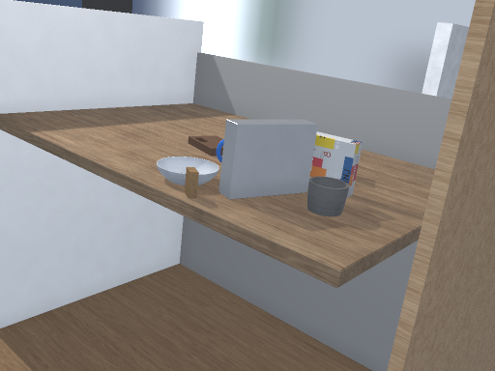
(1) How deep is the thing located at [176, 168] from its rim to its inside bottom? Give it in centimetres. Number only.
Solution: 2.9
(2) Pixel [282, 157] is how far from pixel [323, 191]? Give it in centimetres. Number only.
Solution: 12.0
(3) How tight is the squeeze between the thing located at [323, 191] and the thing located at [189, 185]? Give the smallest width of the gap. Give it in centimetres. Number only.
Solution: 20.4
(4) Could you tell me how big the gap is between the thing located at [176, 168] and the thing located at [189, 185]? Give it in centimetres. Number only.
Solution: 1.4
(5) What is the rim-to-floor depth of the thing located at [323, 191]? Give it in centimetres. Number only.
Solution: 5.3
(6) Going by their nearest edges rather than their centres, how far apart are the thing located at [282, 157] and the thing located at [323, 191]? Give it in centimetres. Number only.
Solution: 5.7
